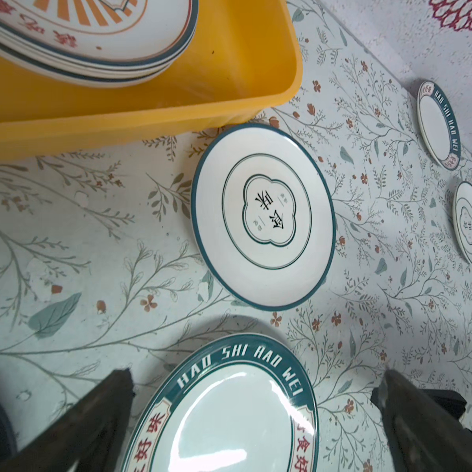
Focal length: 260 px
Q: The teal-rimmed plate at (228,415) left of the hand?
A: yes
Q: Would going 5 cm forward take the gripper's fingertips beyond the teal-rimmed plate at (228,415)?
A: no
